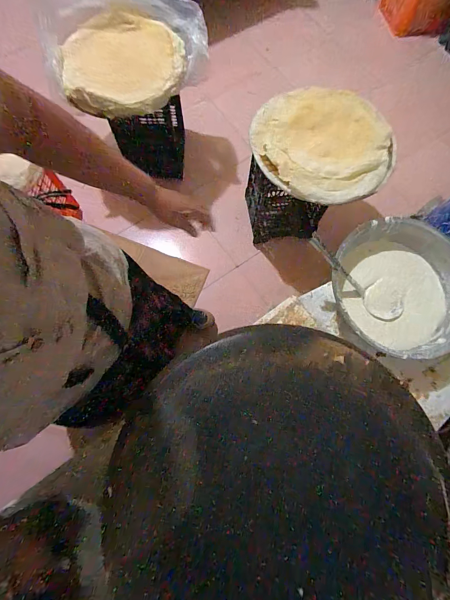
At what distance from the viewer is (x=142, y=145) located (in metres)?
1.320

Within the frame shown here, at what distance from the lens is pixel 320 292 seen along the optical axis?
850mm

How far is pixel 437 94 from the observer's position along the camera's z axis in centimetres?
155.0

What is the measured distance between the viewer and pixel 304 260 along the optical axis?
1442 millimetres

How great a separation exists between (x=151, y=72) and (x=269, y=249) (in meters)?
0.874

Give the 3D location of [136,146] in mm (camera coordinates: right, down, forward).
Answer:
(-384, -667, 1288)

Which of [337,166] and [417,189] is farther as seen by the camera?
[417,189]

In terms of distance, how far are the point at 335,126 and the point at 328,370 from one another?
1.129m

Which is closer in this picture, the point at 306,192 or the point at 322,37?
the point at 306,192

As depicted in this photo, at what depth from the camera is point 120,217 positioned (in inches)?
59.07

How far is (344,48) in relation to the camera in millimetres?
1684

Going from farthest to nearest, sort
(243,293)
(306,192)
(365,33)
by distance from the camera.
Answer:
1. (365,33)
2. (243,293)
3. (306,192)

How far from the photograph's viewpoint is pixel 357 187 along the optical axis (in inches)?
41.99

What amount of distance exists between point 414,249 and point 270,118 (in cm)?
72.7

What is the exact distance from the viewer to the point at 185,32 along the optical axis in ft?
3.800

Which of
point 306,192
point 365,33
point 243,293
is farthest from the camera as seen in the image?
point 365,33

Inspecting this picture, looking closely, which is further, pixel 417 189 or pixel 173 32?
pixel 417 189

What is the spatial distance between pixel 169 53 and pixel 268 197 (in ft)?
2.300

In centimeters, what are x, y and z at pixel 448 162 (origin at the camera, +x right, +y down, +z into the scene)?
(113.1, -69.8, 150.5)

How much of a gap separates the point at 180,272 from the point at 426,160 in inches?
56.07

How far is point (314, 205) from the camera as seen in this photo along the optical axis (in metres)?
1.414

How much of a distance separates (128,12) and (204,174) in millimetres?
682

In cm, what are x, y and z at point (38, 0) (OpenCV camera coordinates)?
(-69.2, -111.3, 110.3)
